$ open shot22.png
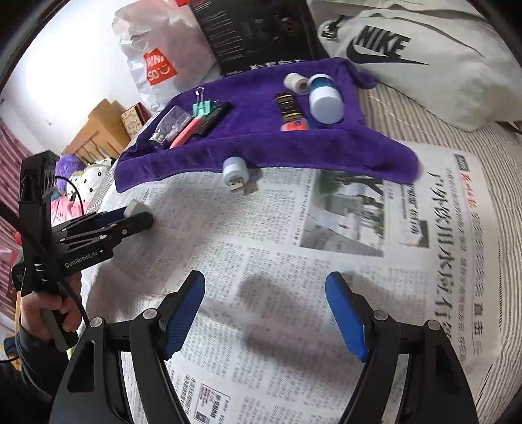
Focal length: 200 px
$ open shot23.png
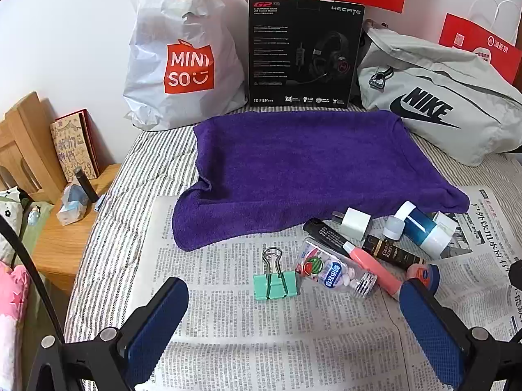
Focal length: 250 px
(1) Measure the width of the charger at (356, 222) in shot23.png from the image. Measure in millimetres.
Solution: 44
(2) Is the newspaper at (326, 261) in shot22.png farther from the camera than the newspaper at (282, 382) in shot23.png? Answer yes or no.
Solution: no
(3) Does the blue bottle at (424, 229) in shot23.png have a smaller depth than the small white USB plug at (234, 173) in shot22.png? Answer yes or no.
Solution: no
